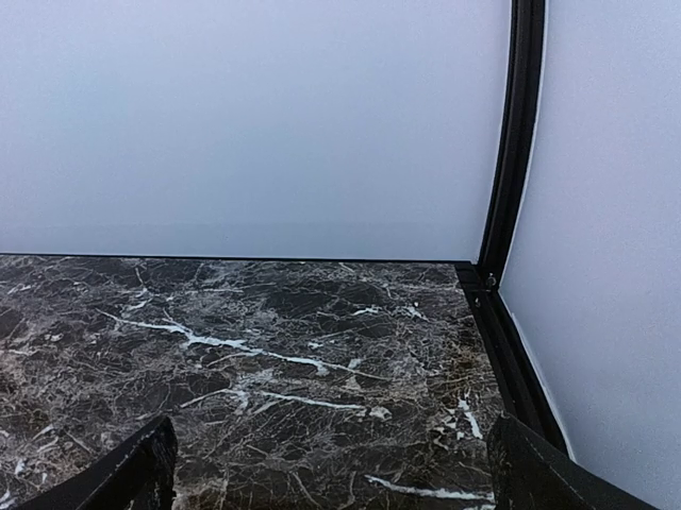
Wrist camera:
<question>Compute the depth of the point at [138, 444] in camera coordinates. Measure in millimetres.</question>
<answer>74 millimetres</answer>
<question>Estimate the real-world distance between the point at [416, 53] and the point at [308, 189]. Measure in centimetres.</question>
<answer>20.9 centimetres</answer>
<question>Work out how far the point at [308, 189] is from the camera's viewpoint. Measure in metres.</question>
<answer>0.444 metres</answer>
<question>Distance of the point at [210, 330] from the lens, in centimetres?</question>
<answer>34.3 centimetres</answer>
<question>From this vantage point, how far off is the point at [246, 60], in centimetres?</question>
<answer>36.7 centimetres</answer>
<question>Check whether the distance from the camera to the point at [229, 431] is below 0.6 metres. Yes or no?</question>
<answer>yes</answer>
